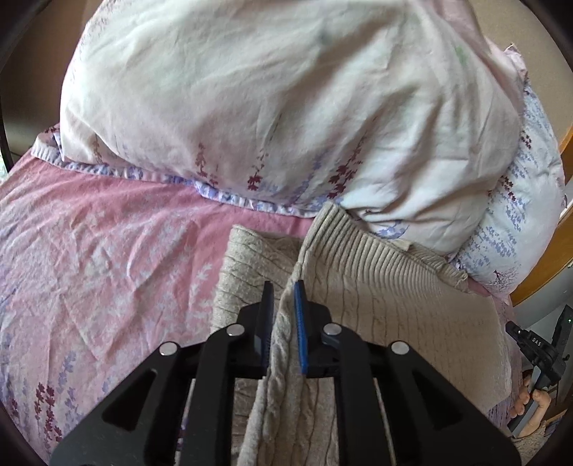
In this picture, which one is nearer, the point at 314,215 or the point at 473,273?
the point at 314,215

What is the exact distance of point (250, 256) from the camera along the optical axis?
0.485 feet

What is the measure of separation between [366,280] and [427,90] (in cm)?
15.9

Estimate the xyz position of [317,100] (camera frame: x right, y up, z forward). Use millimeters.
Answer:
(19, 80, 114)

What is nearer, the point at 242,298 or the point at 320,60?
the point at 320,60

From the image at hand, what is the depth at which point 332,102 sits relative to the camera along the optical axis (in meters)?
0.114

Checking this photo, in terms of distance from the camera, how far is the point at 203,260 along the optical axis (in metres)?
0.161

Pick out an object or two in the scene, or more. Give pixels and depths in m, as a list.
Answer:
- pillows (286,107): 0.115 m
- beige knitted sweater (394,305): 0.173 m
- pink bedsheet (107,251): 0.128 m

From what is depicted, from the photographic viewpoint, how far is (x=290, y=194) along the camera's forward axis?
17.6 centimetres

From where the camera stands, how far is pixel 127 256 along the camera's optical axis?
0.134 metres

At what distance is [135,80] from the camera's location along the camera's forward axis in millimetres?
90

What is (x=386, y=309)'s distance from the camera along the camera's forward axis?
167mm

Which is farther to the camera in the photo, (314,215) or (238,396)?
(314,215)

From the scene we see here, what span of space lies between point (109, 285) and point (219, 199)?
0.397 ft

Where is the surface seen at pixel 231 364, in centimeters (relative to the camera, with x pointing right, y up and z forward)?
(-1.8, -4.4, 6.3)

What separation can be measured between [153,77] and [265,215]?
148mm

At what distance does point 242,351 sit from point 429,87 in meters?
0.179

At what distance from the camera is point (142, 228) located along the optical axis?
0.151 meters
